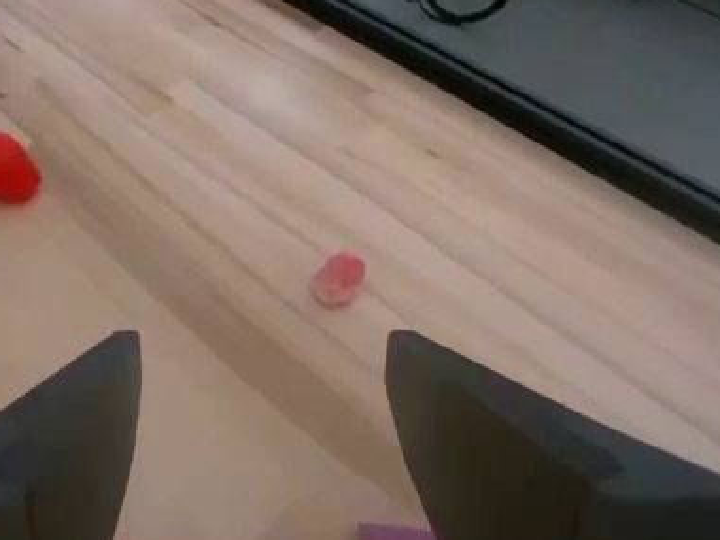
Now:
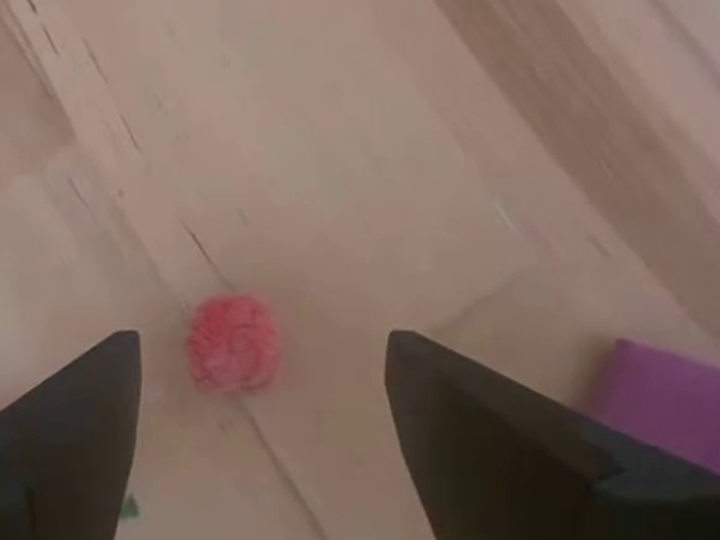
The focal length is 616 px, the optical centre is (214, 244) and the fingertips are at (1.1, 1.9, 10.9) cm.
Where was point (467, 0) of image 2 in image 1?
[222, 341]
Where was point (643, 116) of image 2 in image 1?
[335, 391]
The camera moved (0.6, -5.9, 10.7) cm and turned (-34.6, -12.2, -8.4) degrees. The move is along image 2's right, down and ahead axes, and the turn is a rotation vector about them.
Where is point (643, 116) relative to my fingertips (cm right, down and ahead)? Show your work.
Same point in image 1: (335, 391)
Lens distortion: small
With the camera's turn undone = (335, 391) rotated by (34.6, 12.2, 8.4) degrees = (494, 32)
Disparity in x = 494 - 643 = -149 px
Pixels from centre = 494 - 214 = 280 px
Depth = (focal length * move right - pixels from centre * move ahead) / disparity = (616 * 0.6 - 280 * 10.7) / (-149) = (369.6 - 2996) / (-149) = -2626.4 / (-149) = 17.6 cm
Right of the camera ~ 12.4 cm
Down from the camera ~ -3.7 cm
Offset = (right, down, depth) - fingertips = (12.4, -3.7, 17.6) - (1.1, 1.9, 10.9) = (11.3, -5.6, 6.7) cm
Would closing now pinch that exact spot? no
